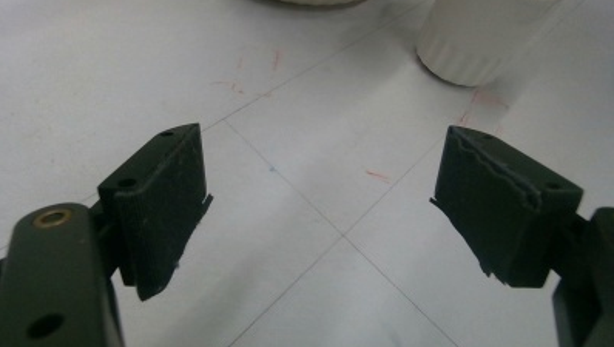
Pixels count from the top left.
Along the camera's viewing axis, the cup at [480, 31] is 195 mm out.
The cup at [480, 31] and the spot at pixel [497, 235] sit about 158 mm from each other.
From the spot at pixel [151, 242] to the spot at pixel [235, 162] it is 102 mm.
